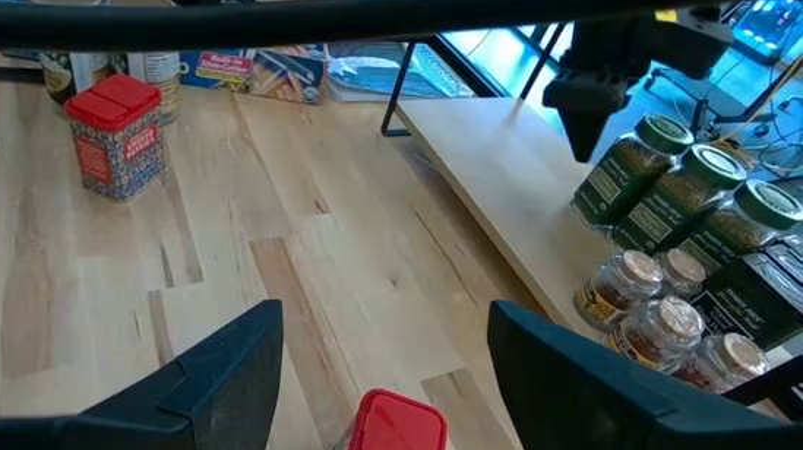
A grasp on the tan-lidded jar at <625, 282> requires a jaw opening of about 3 centimetres.
